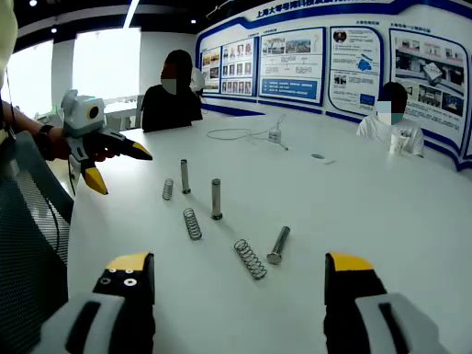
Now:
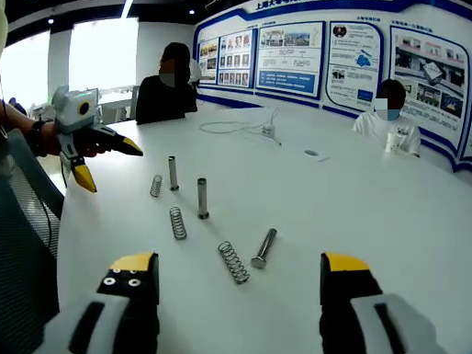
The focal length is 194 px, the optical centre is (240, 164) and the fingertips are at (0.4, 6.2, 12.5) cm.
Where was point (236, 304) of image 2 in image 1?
[253, 300]
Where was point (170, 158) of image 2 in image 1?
[182, 161]
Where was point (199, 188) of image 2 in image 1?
[213, 190]
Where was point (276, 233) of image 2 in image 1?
[290, 231]
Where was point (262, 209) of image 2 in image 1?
[273, 209]
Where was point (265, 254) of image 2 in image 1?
[280, 250]
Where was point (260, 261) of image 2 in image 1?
[275, 257]
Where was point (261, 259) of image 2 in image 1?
[276, 255]
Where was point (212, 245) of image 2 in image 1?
[228, 243]
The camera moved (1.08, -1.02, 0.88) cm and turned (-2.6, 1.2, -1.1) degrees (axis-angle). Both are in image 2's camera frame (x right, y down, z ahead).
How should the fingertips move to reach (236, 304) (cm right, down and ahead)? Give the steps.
In image 1: (253, 300)
Lens distortion: too large to triangulate
Depth by eye ~ 14.4 cm
Right of the camera ~ -0.4 cm
Down from the camera ~ 12.9 cm
From the fingertips = (right, down, depth) - fingertips = (-0.4, 12.9, 14.4) - (0.4, 6.2, 12.5) = (-0.8, 6.7, 1.9) cm
Between the fingers? no
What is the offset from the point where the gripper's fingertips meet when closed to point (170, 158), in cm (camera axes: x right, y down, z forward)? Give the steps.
In image 1: (182, 161)
Lens distortion: small
With the camera's turn undone = (182, 161) rotated by (2.6, -1.2, 1.1) degrees = (178, 151)
Shift in x = 178 - 170 = 8 px, too small to triangulate
Depth by eye ~ 29.0 cm
Right of the camera ~ -11.0 cm
Down from the camera ~ -0.9 cm
From the fingertips = (right, down, depth) - fingertips = (-11.0, -0.9, 29.0) - (0.4, 6.2, 12.5) = (-11.4, -7.1, 16.5) cm
Between the fingers? no
